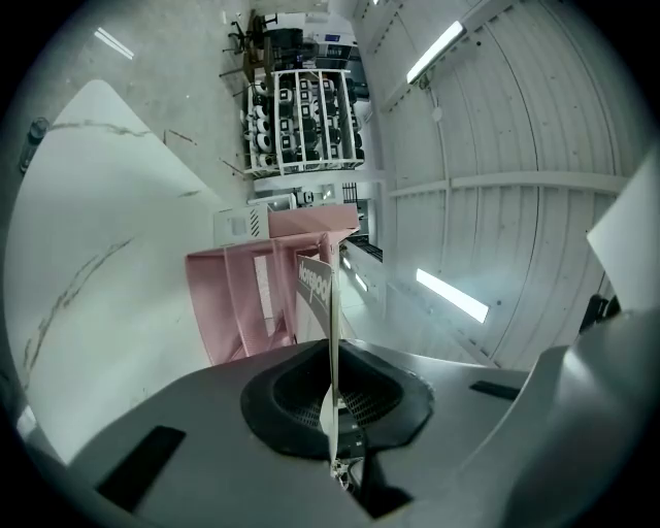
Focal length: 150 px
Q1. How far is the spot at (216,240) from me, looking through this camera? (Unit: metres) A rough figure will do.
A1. ~0.30m

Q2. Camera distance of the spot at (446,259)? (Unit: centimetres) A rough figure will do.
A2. ~205cm

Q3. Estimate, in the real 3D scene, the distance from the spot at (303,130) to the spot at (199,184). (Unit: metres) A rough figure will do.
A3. ~2.90m

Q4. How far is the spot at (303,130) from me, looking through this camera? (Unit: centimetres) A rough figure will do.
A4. ~220cm

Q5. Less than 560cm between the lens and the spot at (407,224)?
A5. yes

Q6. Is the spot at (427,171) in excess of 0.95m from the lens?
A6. yes

